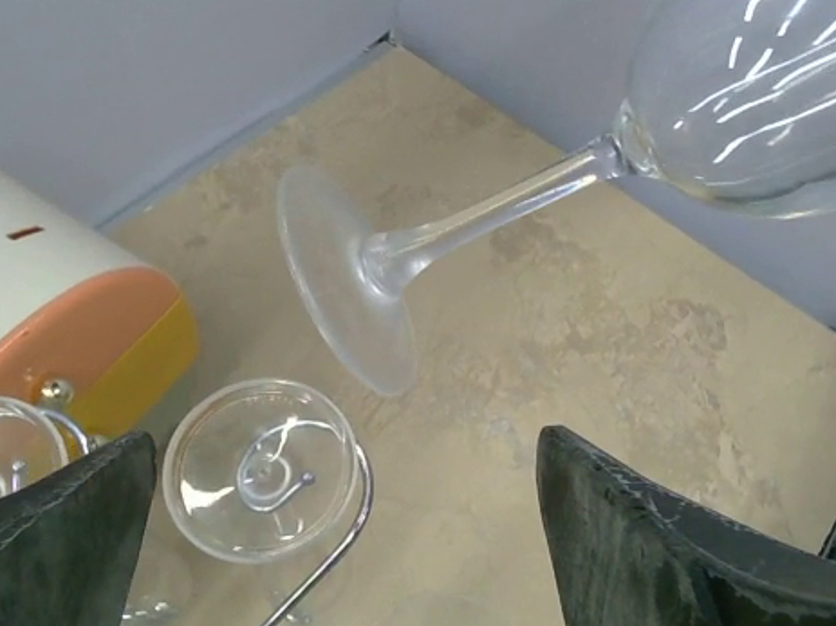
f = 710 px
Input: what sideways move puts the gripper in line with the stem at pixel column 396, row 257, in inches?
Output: 0.5 to the right
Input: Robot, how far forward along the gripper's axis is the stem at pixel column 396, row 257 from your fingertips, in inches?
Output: 2.2
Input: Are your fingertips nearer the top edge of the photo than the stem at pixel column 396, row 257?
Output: no
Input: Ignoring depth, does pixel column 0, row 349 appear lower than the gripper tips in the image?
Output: no
